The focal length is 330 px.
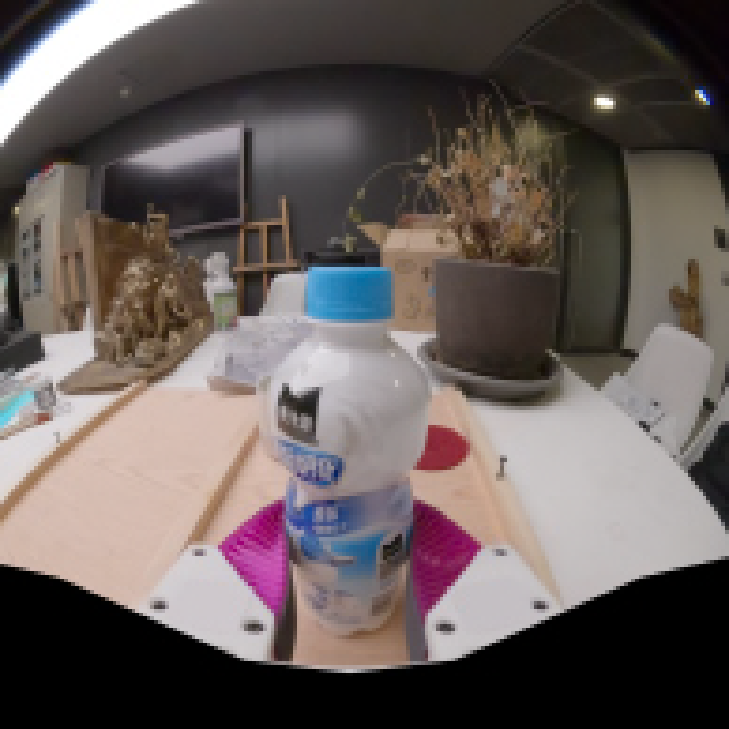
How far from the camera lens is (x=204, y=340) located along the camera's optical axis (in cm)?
81.1

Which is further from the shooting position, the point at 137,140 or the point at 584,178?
the point at 584,178

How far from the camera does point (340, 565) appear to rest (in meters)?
0.102

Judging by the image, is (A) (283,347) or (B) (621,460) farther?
(A) (283,347)

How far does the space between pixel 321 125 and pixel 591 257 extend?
289.6 centimetres

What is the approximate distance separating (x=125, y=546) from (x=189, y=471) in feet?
0.399

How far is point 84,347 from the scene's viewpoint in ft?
2.673

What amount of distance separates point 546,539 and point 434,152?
274.1cm

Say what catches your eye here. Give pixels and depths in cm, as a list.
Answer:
- table (99, 482): 25.8 cm
- bottle (347, 437): 8.7 cm

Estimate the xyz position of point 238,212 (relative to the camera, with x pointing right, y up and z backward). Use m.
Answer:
(-0.949, 1.175, -2.189)

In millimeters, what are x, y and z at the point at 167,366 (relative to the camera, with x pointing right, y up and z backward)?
(-387, -1, -563)

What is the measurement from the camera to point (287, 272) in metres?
2.399

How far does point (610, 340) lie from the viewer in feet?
10.004

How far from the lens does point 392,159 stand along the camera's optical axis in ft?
7.239

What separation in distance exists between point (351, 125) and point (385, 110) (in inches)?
12.62

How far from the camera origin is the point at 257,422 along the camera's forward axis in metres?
0.379

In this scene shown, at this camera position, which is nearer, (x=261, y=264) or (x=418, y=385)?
(x=418, y=385)

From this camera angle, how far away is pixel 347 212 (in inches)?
91.47
